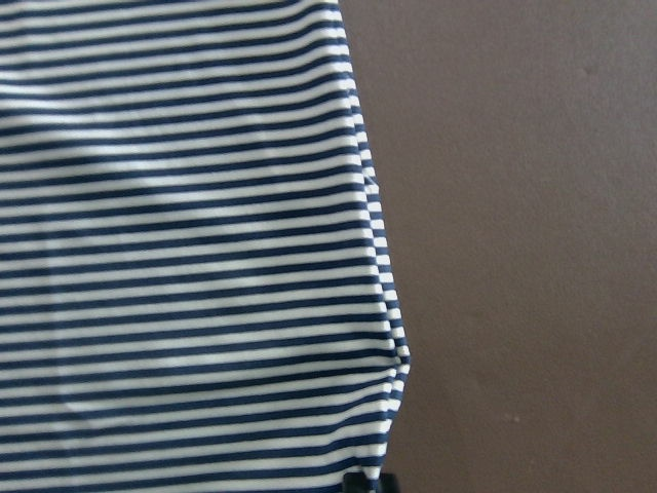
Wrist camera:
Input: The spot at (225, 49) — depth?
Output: ~0.187 m
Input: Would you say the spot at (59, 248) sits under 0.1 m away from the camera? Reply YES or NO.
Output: NO
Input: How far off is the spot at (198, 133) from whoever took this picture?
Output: ~0.184 m
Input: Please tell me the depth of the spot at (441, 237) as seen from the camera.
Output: ~0.178 m
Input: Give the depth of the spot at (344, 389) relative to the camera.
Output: ~0.172 m
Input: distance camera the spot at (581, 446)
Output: ~0.173 m
